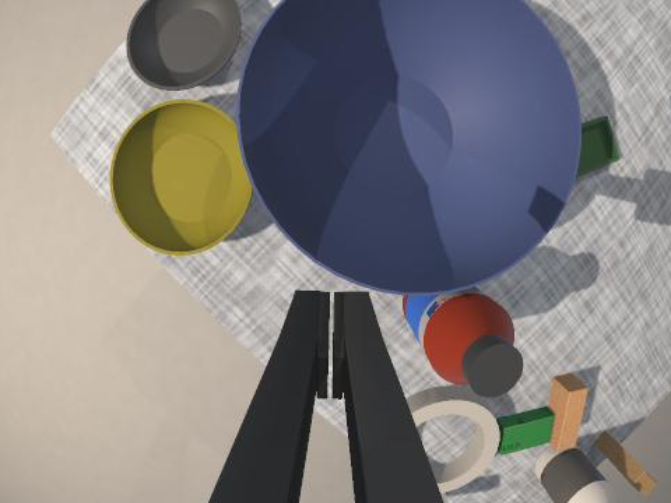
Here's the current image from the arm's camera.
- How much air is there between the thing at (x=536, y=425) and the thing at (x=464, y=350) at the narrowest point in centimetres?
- Approximately 10 cm.
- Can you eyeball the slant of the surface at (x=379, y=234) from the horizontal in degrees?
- Approximately 53°.
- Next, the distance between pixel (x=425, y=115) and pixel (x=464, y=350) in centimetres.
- Approximately 17 cm.
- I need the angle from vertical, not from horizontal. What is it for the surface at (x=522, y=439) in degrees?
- Approximately 90°.
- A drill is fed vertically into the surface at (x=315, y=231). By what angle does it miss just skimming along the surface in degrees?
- Approximately 19°.
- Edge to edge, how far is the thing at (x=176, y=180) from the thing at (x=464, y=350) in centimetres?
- Approximately 13 cm.
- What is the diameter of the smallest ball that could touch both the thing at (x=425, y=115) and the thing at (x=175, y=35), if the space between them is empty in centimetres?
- Approximately 5 cm.
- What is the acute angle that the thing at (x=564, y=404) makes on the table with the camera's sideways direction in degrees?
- Approximately 86°.
